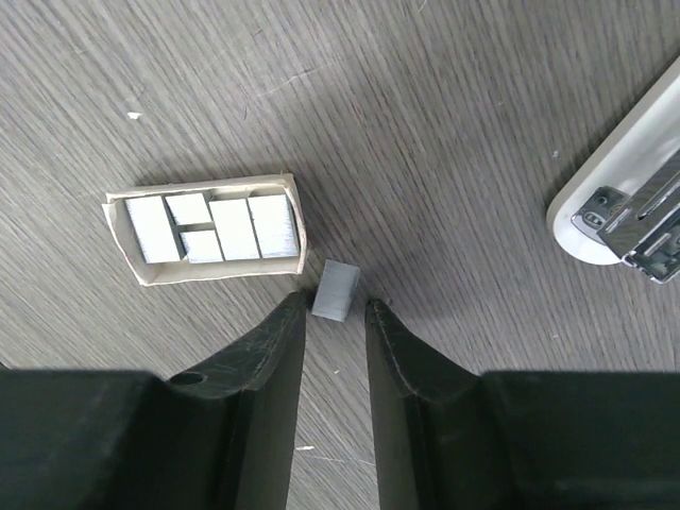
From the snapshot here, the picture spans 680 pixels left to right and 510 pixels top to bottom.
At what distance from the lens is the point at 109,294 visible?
157 mm

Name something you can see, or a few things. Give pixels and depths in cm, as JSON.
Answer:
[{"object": "loose staple strip", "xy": [337, 290], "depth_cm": 14.8}]

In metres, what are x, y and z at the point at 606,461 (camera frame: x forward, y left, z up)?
(0.030, -0.019, -0.015)

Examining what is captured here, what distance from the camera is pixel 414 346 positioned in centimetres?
9.6

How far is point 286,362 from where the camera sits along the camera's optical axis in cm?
9.7

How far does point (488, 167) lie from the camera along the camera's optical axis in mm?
122

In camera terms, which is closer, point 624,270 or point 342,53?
point 342,53

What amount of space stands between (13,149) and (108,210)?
40 millimetres

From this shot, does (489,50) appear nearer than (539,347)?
Yes

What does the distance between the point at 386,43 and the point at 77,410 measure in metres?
0.106

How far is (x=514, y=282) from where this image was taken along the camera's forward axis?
0.465ft

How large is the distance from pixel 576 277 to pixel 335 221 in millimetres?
83

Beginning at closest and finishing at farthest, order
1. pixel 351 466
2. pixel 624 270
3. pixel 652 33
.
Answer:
pixel 652 33 → pixel 624 270 → pixel 351 466

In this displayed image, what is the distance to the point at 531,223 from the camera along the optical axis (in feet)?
0.427

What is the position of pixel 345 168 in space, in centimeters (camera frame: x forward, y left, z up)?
(12.5, -0.1, 2.6)

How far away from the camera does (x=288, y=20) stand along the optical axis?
0.348ft

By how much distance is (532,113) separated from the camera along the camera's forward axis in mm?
113

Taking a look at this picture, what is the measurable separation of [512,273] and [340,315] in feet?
0.202
